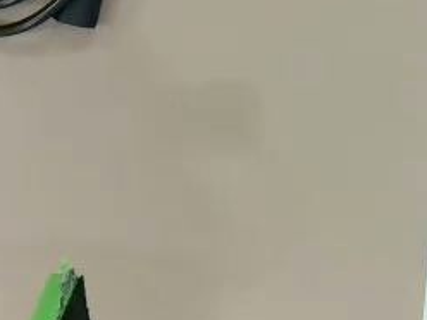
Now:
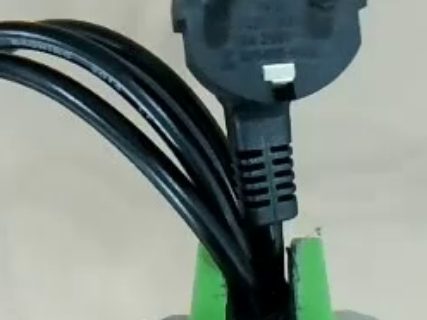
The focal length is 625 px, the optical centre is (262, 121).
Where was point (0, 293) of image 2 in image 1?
out of view
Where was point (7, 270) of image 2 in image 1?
out of view
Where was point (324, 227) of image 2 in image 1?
[168, 7]
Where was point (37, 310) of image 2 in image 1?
out of view
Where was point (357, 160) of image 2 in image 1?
out of view
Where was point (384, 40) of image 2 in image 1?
out of view
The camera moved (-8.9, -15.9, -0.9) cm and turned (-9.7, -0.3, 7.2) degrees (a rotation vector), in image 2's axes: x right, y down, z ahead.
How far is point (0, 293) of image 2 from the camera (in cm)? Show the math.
In image 1: out of view, so can't triangulate
Estimated depth ≈ 33.3 cm
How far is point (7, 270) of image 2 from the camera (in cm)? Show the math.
In image 1: out of view, so can't triangulate
Estimated depth ≈ 32.7 cm
